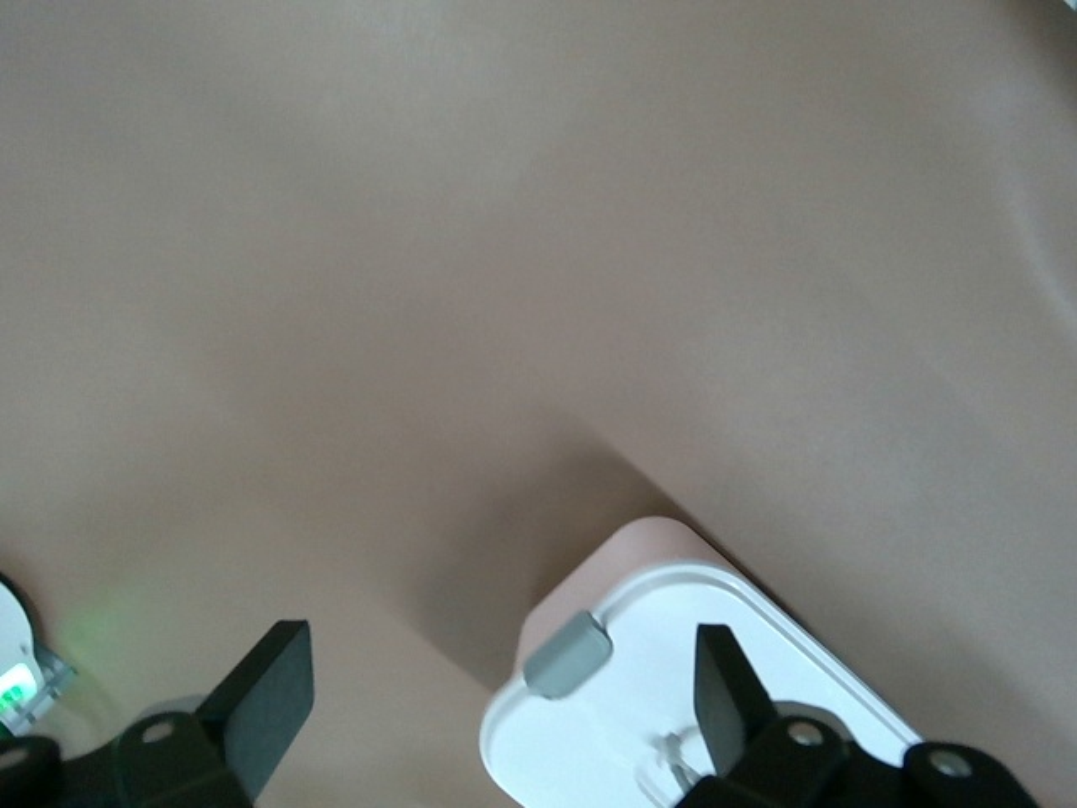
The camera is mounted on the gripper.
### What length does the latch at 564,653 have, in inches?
about 3 in

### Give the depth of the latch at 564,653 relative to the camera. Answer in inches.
about 17 in

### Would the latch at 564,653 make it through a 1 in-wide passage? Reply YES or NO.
NO

